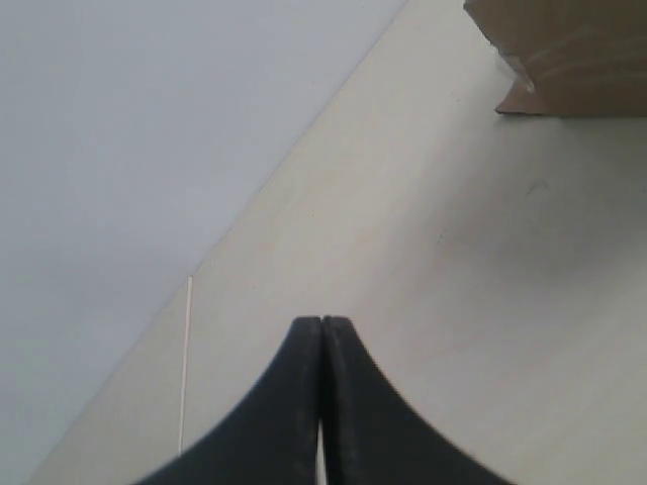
Q1. Need to know if the spot at pixel column 225, row 189 is further from the camera than the spot at pixel column 276, row 360. (yes/no)
A1. yes

Q2. is the spot at pixel column 605, row 202 closer than 40 centimetres to the camera
(yes/no)
A2. yes

Q3. So how much further back is the spot at pixel column 634, row 411 than the spot at pixel column 299, row 355, then? Write numbers in words.
A3. twelve centimetres

Q4. Quick one: depth of the spot at pixel column 322, row 84? Write numbers in words.
A4. sixty-six centimetres

Q5. What is the depth value of the spot at pixel column 144, row 153? Write numbers in words.
A5. sixty-five centimetres

